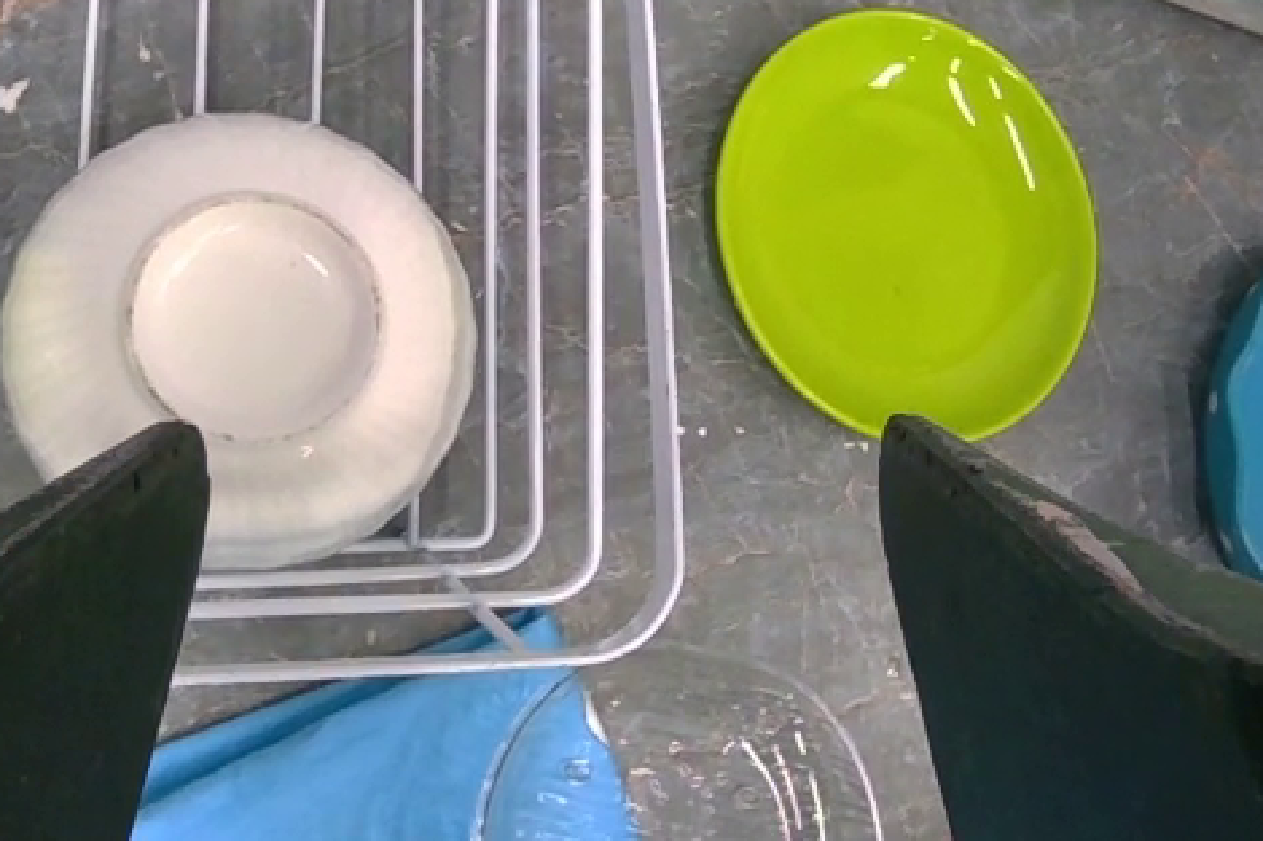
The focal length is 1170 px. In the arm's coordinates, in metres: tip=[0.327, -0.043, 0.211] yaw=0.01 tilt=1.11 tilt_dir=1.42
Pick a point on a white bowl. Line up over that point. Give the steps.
White bowl: pixel (237, 299)
Where the gripper would land: (374, 490)
Error right in the image ≈ -0.034 m
Error up in the image ≈ 0.038 m
Image right, in the arm's axes = (cos(yaw), sin(yaw)) = (cos(0.01), sin(0.01)) = (1.000, 0.010)
Image up, in the arm's axes = (-sin(yaw), cos(yaw)) = (-0.010, 1.000)
Move = error right * image right + error up * image up = -0.034 * (1.000, 0.010) + 0.038 * (-0.010, 1.000) = (-0.034, 0.038) m
Goal = tip + move = (0.327, -0.043) + (-0.034, 0.038) = (0.293, -0.005) m
Distance to move = sqrt((-0.034)^2 + 0.038^2) = 0.051 m
Already lined up (within 0.02 m)? 0.051 >= 0.02, so no
